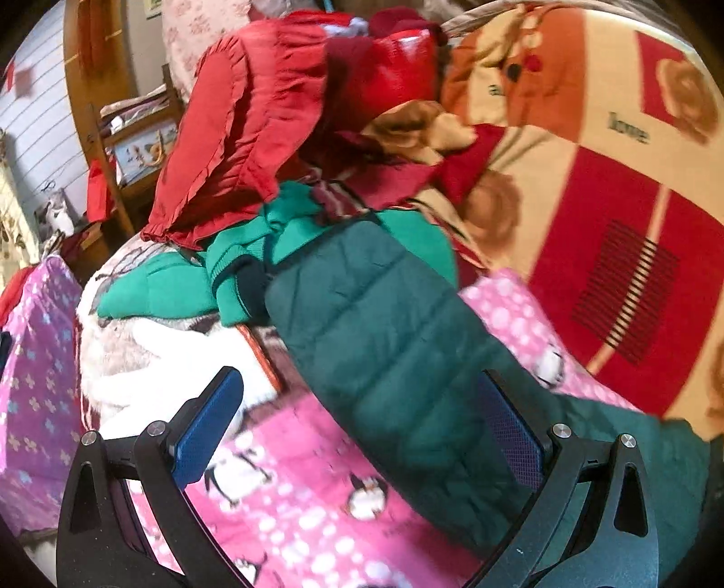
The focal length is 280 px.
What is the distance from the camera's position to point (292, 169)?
29.1cm

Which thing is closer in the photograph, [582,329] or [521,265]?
[582,329]

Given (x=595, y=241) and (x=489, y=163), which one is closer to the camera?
(x=595, y=241)

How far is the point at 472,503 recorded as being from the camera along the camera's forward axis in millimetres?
142

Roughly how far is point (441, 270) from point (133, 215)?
1.001 metres

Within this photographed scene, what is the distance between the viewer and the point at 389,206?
28.4cm

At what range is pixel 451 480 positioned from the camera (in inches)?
6.14

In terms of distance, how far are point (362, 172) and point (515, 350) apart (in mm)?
256

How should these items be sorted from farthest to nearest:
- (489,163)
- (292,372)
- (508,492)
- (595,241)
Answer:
(489,163) > (595,241) > (292,372) > (508,492)

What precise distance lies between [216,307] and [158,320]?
0.065m

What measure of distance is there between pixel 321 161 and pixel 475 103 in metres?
0.231

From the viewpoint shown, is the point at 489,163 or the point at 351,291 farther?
the point at 489,163

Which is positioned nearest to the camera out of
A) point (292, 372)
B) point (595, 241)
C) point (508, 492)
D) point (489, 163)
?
point (508, 492)

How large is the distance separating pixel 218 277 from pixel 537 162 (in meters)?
0.380

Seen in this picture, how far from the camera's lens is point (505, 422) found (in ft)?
0.264

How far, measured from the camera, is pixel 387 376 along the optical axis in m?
0.182

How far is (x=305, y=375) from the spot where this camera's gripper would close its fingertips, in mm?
66

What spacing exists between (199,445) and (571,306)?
1.147 feet

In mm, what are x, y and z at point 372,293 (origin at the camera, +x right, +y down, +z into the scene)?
(10, -2, 203)

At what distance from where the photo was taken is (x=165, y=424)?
65 mm

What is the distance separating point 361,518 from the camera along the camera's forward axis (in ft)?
0.568

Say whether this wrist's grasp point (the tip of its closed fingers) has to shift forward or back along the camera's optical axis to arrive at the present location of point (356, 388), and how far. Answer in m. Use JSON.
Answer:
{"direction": "forward", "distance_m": 0.048}

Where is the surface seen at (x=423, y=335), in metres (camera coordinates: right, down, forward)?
(0.047, 0.028, 0.197)

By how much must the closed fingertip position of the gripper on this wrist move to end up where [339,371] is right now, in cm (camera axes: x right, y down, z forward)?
(-1.3, 1.4, 5.0)

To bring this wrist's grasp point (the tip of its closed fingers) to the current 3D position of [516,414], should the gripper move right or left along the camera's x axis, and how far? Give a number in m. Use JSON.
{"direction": "right", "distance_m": 0.053}

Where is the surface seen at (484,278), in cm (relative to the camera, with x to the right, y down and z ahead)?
(12.7, -1.8, 26.3)

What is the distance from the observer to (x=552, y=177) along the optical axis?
261 millimetres
